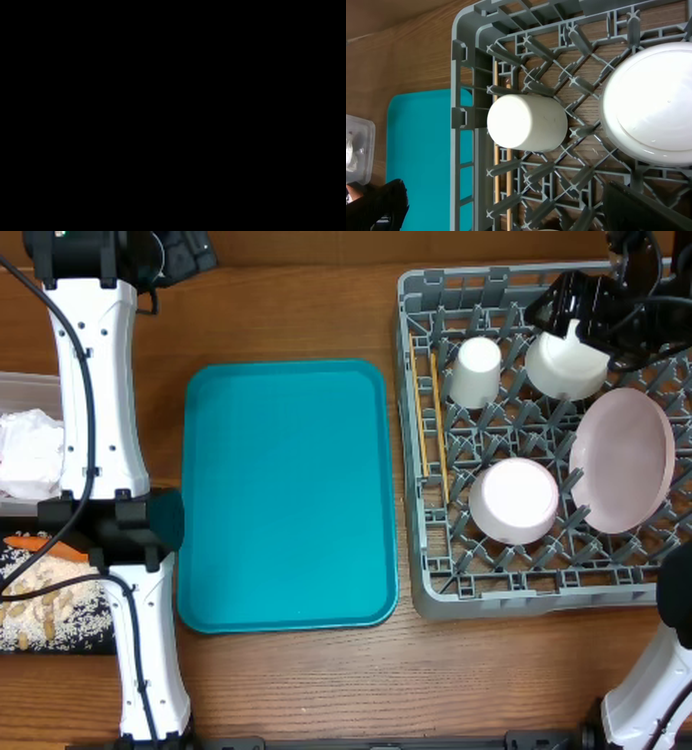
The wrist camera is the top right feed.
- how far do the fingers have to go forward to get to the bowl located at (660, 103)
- Approximately 8.6 cm
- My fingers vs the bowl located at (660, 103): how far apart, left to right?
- 12.7 cm right
